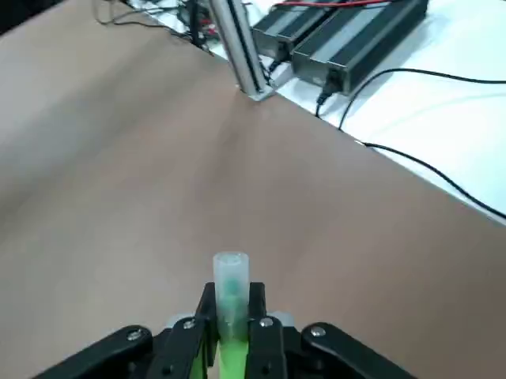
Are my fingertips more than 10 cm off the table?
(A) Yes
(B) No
A
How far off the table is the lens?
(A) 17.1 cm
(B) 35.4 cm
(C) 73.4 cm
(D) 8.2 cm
B
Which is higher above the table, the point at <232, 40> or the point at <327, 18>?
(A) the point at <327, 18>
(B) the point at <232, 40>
B
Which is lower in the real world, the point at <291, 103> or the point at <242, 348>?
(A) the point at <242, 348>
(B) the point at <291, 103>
B
